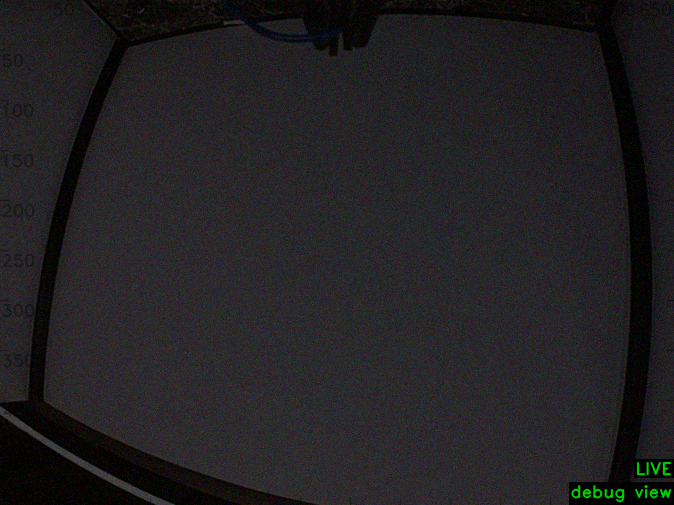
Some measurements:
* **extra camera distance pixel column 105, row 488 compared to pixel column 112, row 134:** 53.9 inches
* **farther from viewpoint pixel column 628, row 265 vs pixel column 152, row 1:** pixel column 152, row 1
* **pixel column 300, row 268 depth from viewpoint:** 26.2 inches
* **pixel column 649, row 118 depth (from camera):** 19.9 inches
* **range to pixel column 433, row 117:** 26.2 inches
